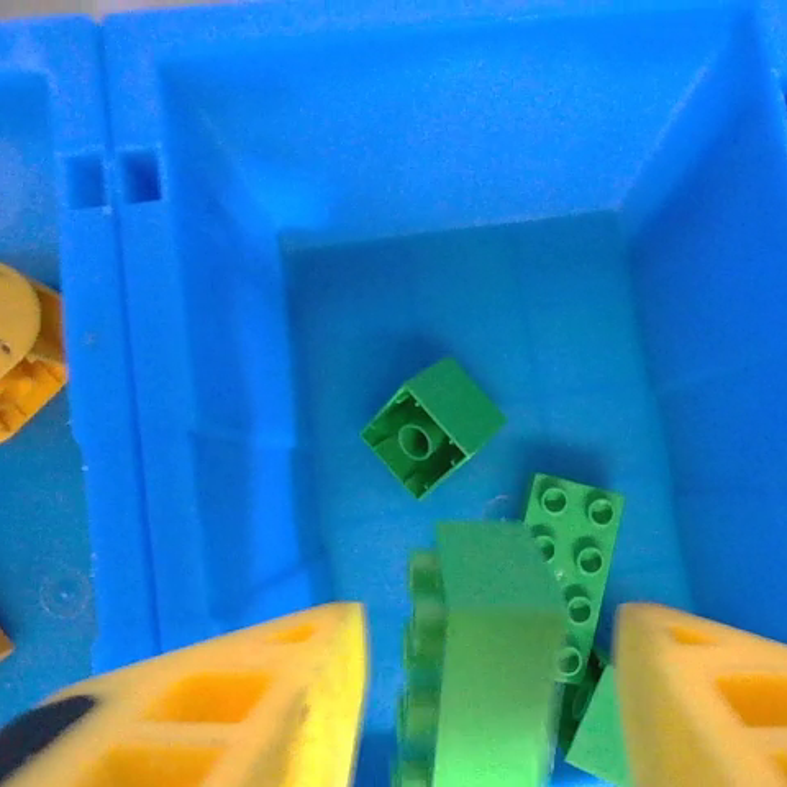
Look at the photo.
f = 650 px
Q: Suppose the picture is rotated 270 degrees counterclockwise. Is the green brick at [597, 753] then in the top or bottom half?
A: bottom
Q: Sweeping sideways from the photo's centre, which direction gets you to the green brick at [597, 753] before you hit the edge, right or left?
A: right
